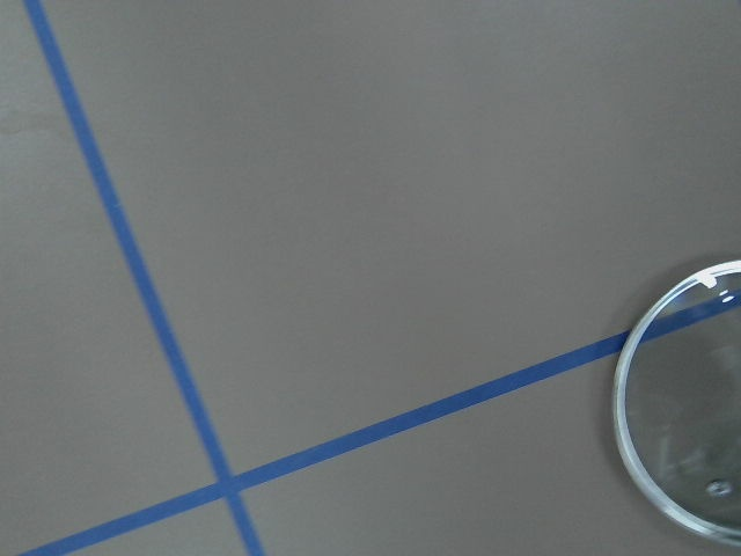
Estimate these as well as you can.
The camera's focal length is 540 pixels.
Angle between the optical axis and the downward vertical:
2°
